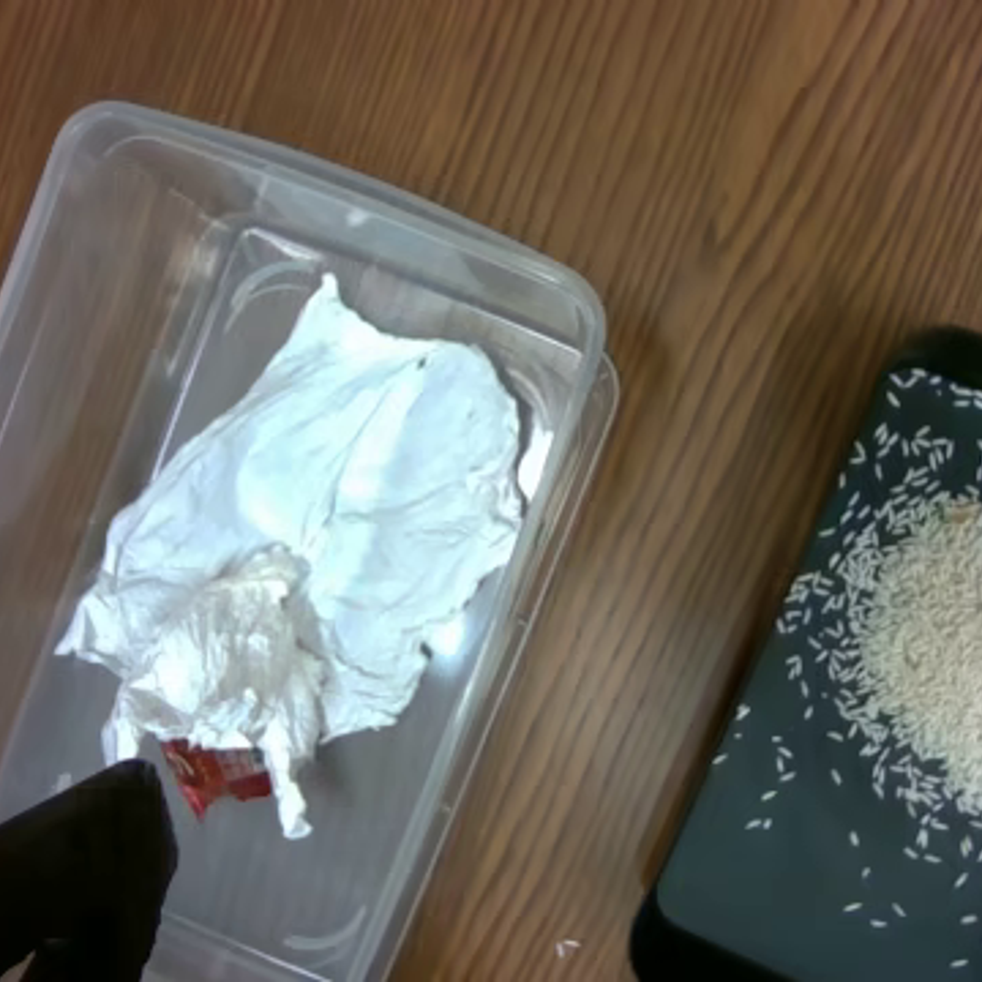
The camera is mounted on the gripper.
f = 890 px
### Along the approach direction, how far is the black tray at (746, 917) past the fingertips?
Estimated 18.6cm.

### Shift needed to aim at the black tray, excluding any forward motion?
Move 6.3cm to the right and 24.1cm down to align with the black tray.

